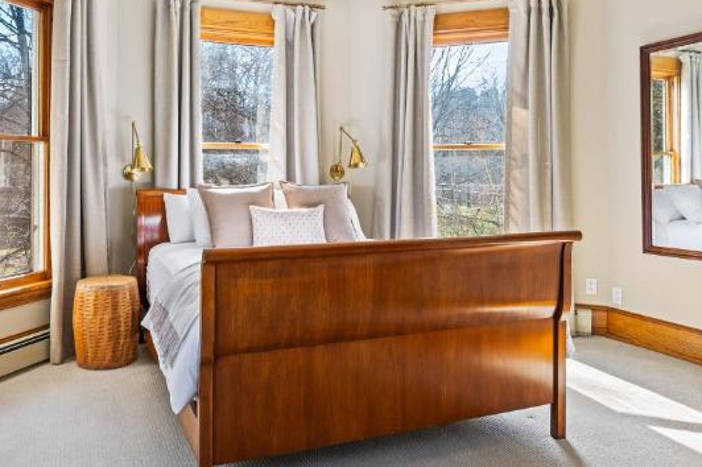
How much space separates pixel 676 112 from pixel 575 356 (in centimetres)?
167

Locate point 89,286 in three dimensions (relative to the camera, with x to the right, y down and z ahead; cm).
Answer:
(-158, 32, 345)

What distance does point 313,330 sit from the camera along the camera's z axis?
214 centimetres

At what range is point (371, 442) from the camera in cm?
263

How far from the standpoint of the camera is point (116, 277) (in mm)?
3621

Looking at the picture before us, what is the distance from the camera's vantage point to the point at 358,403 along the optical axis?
2.28 meters

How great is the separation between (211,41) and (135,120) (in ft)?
2.90

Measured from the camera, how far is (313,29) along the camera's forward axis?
4.64 metres

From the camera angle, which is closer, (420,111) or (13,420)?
(13,420)

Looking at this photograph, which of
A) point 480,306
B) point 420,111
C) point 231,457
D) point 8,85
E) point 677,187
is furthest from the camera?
point 420,111

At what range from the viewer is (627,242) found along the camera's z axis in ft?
14.1

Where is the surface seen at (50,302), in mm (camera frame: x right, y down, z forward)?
(-1909, 435, 3618)

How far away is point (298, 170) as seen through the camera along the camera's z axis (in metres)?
4.58

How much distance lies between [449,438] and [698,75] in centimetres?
276

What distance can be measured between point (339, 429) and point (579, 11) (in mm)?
3598

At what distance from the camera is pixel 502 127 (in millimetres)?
4685

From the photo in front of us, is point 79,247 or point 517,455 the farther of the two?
point 79,247

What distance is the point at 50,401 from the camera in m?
2.97

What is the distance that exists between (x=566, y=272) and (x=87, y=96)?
298 centimetres

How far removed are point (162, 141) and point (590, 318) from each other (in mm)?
3314

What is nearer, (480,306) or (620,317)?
(480,306)

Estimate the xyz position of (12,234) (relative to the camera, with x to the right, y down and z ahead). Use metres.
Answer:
(-2.08, 0.00, 3.45)

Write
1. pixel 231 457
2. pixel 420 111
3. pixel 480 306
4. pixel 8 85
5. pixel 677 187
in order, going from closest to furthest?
pixel 231 457 < pixel 480 306 < pixel 8 85 < pixel 677 187 < pixel 420 111
